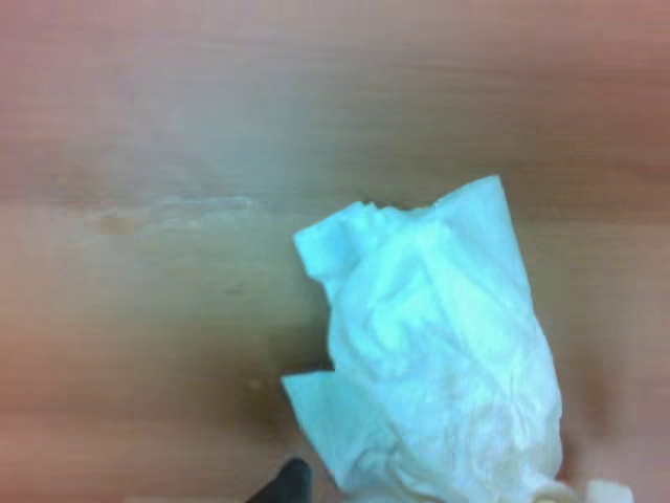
### Camera distance of pixel column 166, row 183? Roughly is fine. Answer in a sentence.
I'd estimate 15 cm.

### i need the depth for pixel column 520, row 71
Roughly is fine. Tell me briefly.
About 15 cm.

### Depth to pixel column 36, row 215, please. Roughly is fine. Answer in a sentence.
Its depth is about 15 cm.

### In this picture, how far from the camera is pixel column 343, row 23? Roughly is fine. Tell me briefly.
Maybe 15 cm.

### What depth does the camera see pixel column 240, row 66 at? Roughly is fine. Answer in a sentence.
That's 15 cm.

### dist pixel column 520, row 71 to pixel column 343, row 23? Roughly is fine. Tell me briefly.
Roughly 4 cm in a straight line.

